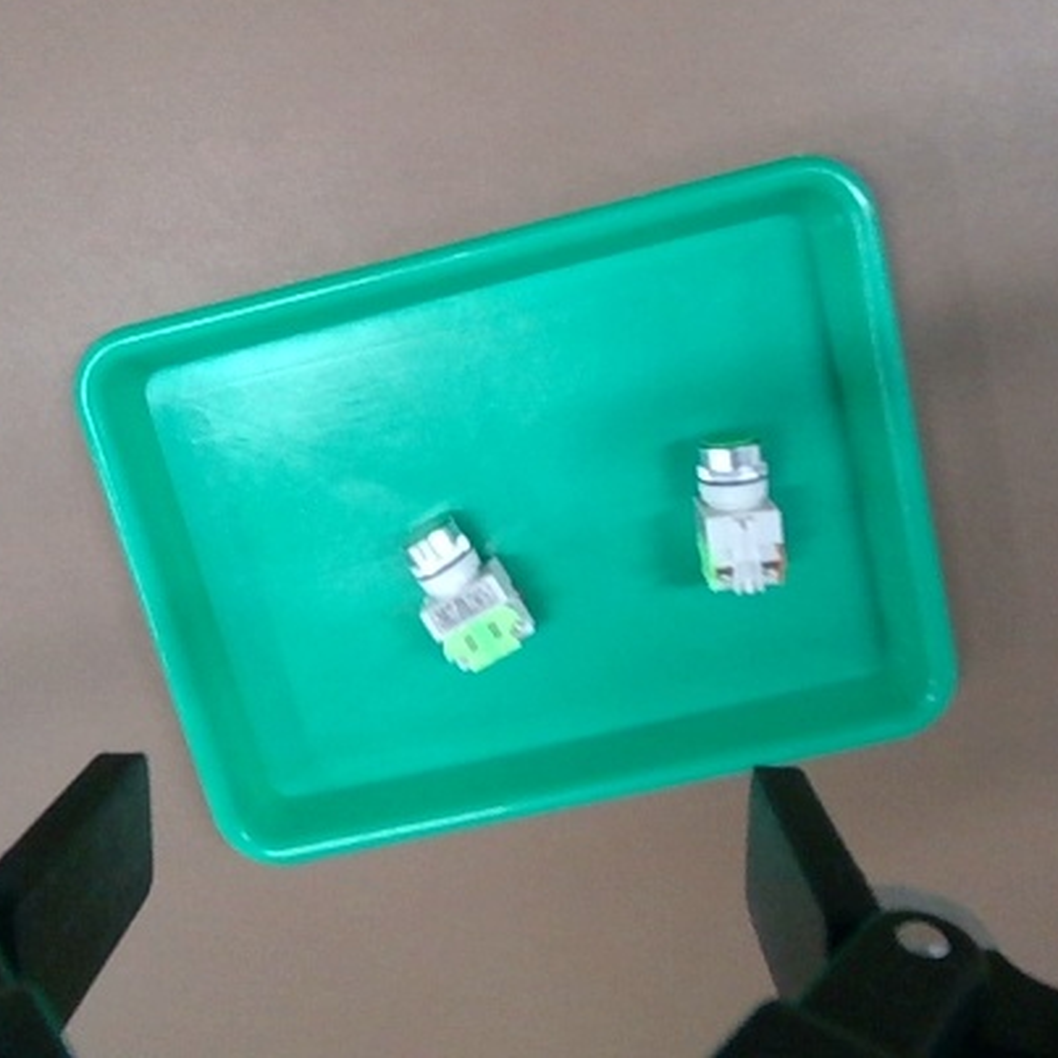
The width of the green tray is 333 millimeters.
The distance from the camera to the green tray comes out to 443 millimeters.
